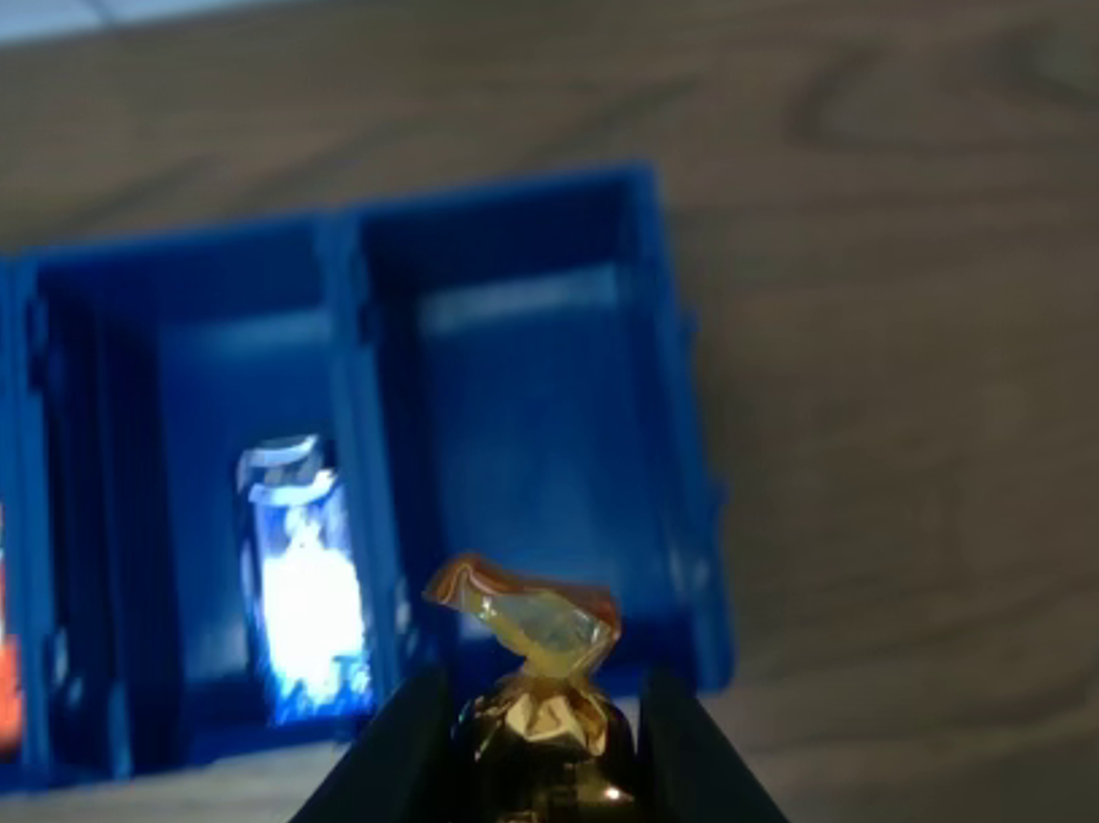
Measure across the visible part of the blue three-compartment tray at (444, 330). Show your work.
True span ≈ 16.8 cm
Opposite edges: (149, 241), (224, 753)
Span in the image = √((224 − 149)² + (753 − 241)²) = 517 px
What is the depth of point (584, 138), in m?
0.364
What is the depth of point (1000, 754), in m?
0.325
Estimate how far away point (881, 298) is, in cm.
35.4
